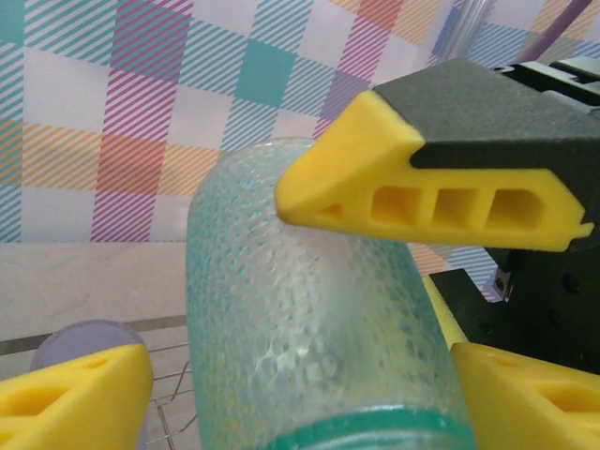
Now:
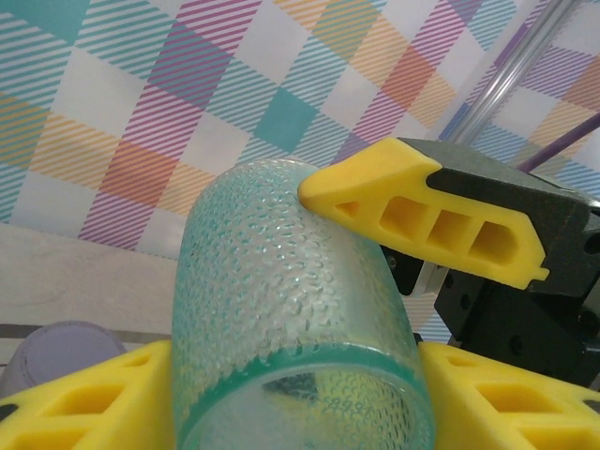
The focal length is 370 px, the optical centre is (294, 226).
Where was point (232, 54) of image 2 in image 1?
[190, 15]
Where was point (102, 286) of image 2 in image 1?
[124, 281]
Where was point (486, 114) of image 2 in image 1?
[479, 14]
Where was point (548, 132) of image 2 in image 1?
[553, 15]
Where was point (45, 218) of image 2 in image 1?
[54, 229]
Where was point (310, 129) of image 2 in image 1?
[293, 77]
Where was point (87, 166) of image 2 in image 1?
[78, 168]
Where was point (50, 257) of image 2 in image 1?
[67, 265]
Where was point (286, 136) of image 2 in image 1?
[269, 90]
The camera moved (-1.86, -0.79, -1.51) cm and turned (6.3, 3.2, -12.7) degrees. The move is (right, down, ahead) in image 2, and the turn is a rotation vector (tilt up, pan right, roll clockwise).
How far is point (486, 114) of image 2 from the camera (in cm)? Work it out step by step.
Same point in image 1: (479, 14)
Lens distortion: small
Without the rotation = (479, 14) rotated by (-6.3, -3.2, 12.7) degrees = (480, 109)
Parallax in x = 480 - 486 = -6 px, too small to triangulate
Depth by eye ≈ 76.7 cm
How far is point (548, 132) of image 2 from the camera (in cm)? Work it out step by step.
Same point in image 1: (553, 15)
Lens distortion: small
Without the rotation = (553, 15) rotated by (-6.3, -3.2, 12.7) degrees = (545, 126)
Parallax in y = 126 - 132 = -6 px, too small to triangulate
Depth by eye ≈ 69.8 cm
